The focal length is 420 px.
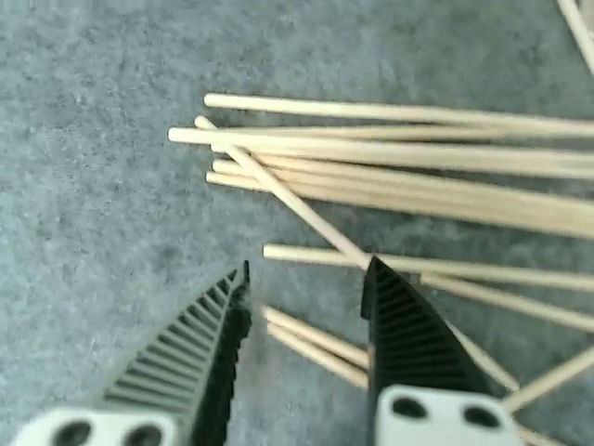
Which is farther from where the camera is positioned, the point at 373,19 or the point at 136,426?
the point at 373,19

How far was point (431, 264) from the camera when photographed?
0.595 feet

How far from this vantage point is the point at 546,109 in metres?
0.17

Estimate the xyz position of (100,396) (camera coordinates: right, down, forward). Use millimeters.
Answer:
(-36, 34, 82)

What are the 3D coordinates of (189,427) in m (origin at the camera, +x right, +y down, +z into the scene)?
(-0.017, 0.036, 0.074)

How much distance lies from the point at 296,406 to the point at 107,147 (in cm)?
14.2

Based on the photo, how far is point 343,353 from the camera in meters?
0.19

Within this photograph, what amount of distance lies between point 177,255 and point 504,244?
0.465 ft

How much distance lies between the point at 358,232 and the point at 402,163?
34 mm

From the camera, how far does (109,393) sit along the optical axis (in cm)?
8.3

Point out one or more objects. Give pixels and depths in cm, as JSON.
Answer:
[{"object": "chopsticks", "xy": [390, 150], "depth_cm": 17.2}]

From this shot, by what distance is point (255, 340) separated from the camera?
0.19 metres

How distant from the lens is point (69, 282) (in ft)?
0.62

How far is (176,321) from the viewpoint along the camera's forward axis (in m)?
0.10

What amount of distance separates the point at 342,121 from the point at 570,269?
11.8 cm

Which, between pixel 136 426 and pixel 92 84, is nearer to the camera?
pixel 136 426

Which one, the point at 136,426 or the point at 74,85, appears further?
the point at 74,85

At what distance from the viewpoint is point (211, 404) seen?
0.09 meters
